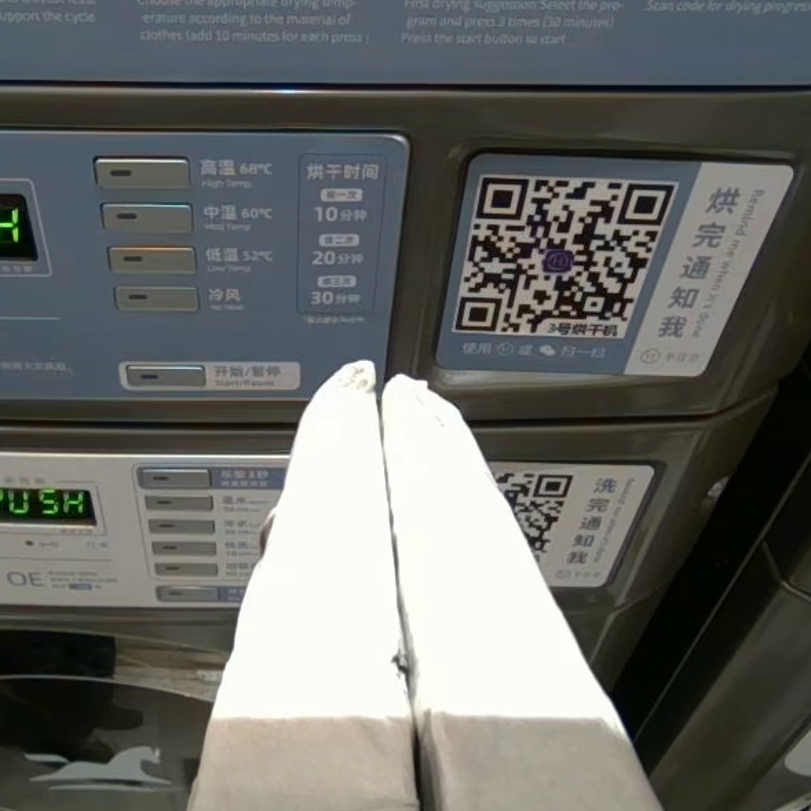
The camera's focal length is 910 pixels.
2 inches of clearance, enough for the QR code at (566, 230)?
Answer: no
